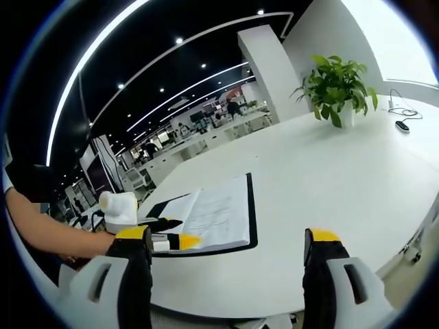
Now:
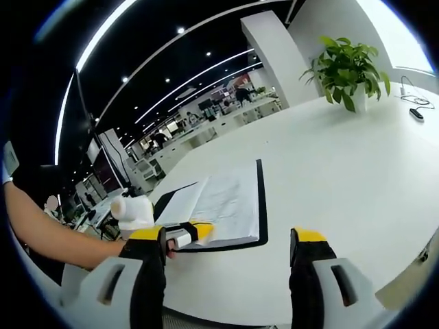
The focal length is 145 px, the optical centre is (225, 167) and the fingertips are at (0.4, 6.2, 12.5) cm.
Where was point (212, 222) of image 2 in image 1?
[206, 228]
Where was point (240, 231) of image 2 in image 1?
[232, 236]
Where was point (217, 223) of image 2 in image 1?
[210, 230]
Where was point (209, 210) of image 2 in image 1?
[202, 217]
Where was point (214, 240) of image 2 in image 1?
[207, 245]
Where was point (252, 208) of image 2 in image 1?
[242, 215]
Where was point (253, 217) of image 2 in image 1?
[244, 224]
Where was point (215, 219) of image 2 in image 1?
[208, 226]
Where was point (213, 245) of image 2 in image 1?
[207, 249]
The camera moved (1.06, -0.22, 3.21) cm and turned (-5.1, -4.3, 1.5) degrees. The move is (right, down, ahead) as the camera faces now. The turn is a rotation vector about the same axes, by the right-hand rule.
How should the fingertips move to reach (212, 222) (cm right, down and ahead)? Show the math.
Match in image 1: (206, 228)
Lens distortion: small
Without the rotation = (206, 228) rotated by (5.1, 4.3, -1.5) degrees = (219, 213)
Parallax in y = 213 - 222 = -9 px, too small to triangulate
Depth: about 30.3 cm
Right of the camera: about -2.7 cm
Down from the camera: about 12.1 cm
From the fingertips = (right, down, depth) - fingertips = (-2.7, 12.1, 30.3) - (0.4, 6.2, 12.5) = (-3.1, 5.9, 17.8) cm
Between the fingers? no
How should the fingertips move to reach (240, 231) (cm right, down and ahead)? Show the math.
Match in image 1: (232, 236)
Lens distortion: too large to triangulate
Depth: about 24.4 cm
Right of the camera: about 2.7 cm
Down from the camera: about 11.6 cm
From the fingertips = (right, down, depth) - fingertips = (2.7, 11.6, 24.4) - (0.4, 6.2, 12.5) = (2.3, 5.4, 11.9) cm
Between the fingers? no
